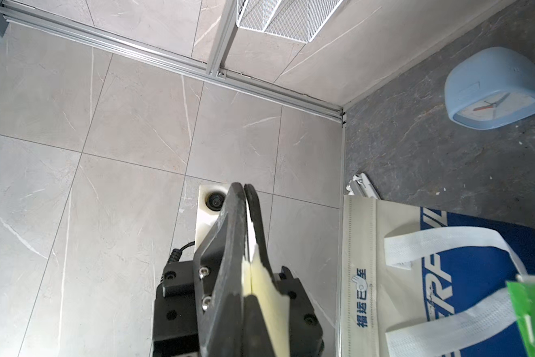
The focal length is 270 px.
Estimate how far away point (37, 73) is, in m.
0.676
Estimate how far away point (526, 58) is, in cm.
36.6
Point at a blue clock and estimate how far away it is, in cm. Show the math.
Pixel: (493, 91)
Endpoints: (479, 52), (506, 125)
Size in pixels = √((506 − 479)² + (125 − 52)²) = 78 px
True size ≈ 10.6 cm
Depth = focal length × true size / size in pixels = 270 × 10.6 / 78 = 36.7 cm
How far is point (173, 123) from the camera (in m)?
0.739
